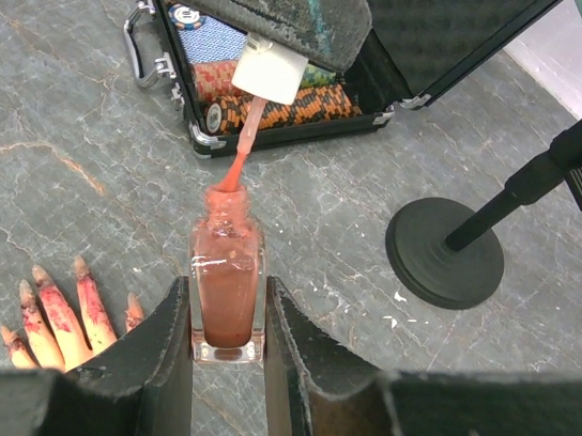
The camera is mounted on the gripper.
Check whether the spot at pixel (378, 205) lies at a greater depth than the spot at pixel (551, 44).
no
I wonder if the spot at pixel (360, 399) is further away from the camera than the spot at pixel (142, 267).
no
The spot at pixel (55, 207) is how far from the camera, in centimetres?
37.9 cm
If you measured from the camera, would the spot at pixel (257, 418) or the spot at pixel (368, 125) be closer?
the spot at pixel (257, 418)
